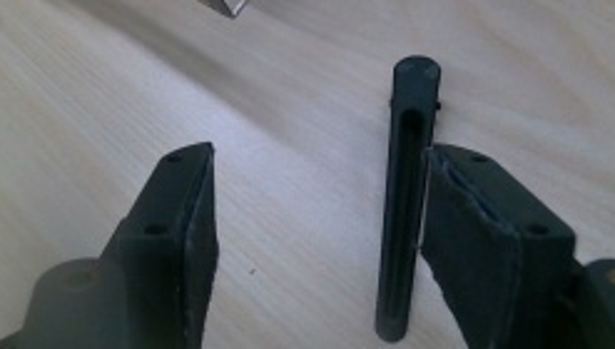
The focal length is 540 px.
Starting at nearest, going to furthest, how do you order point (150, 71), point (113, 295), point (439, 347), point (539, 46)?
point (113, 295)
point (439, 347)
point (539, 46)
point (150, 71)

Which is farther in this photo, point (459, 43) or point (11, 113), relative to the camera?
point (11, 113)

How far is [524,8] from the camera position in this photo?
17.3 cm

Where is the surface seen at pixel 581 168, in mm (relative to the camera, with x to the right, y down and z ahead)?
(75, -2, 153)

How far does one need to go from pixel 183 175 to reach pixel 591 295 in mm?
60

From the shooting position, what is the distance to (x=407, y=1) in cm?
18.2

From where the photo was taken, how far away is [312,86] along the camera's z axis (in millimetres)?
177

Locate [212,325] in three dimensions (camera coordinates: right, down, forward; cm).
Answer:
(-2.7, 4.3, 15.6)

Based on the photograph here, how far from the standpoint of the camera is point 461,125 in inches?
6.44

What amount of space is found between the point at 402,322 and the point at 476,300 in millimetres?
64

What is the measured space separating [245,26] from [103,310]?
14.6 cm

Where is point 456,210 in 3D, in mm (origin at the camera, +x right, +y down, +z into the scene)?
(24, 6, 90)

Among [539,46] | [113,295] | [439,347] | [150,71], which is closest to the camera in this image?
[113,295]

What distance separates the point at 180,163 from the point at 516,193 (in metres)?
0.054

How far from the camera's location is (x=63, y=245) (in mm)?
173

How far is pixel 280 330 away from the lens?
5.98 inches

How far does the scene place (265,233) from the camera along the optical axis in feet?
0.533

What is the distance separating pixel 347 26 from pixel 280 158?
0.052 meters

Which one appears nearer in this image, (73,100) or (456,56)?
(456,56)

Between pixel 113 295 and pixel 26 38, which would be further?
pixel 26 38

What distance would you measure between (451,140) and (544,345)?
92 mm

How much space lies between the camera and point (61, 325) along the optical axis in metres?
0.060

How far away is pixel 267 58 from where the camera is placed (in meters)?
0.184
